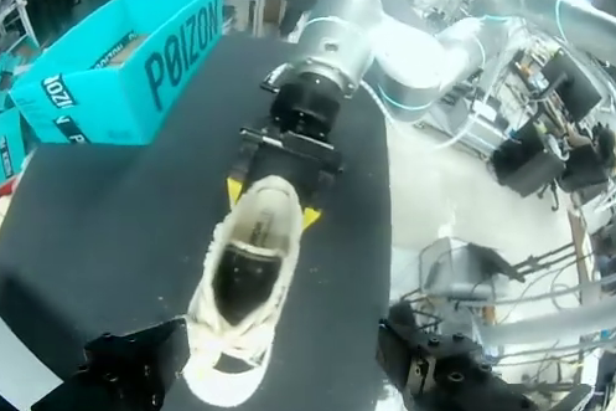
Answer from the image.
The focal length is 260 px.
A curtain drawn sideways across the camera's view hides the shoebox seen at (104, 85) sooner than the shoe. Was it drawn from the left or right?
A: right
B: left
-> B: left
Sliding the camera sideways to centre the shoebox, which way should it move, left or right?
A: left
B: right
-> A: left
